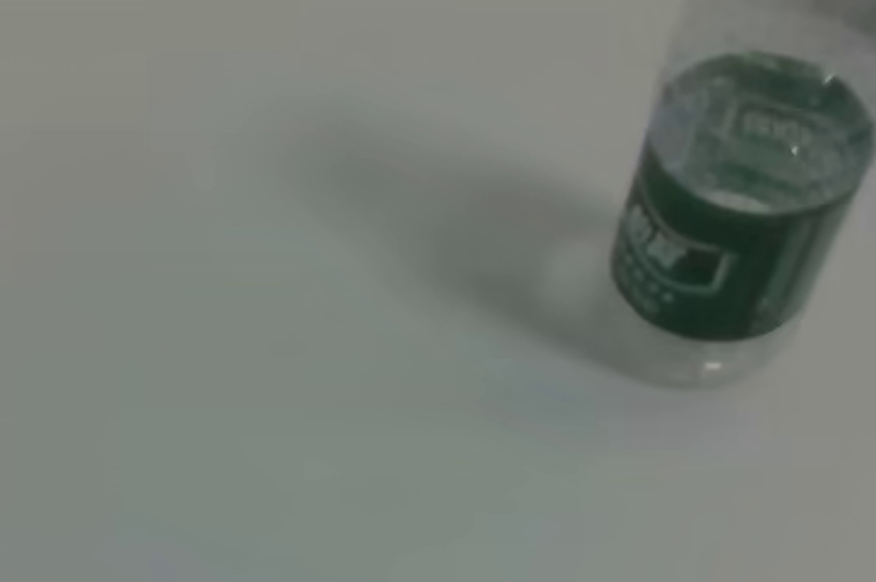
<question>How wide is the dark green label, so I know how far to open the claw?</question>
<answer>5.0 cm</answer>
<question>Work out how far the dark green label located at x=759, y=155 is from the bottle located at x=790, y=63.</question>
<answer>2.2 cm</answer>
<question>camera to the dark green label distance pls</question>
<answer>34.3 cm</answer>
